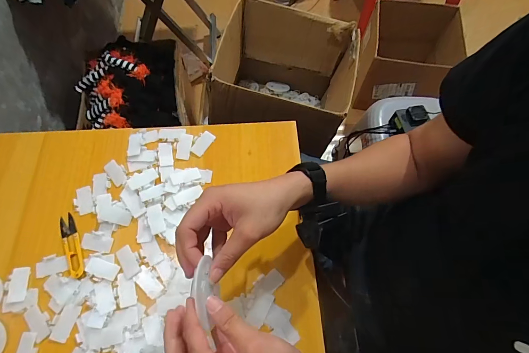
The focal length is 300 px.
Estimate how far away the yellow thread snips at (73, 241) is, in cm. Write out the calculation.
Edge pixels: (67, 213), (82, 278)
Actual span ≈ 10.0 cm
Apparent span = √((82 − 67)² + (278 − 213)²) = 67 px
Depth = focal length × actual span / apparent span = 300 × 10.0 / 67 = 44.8 cm
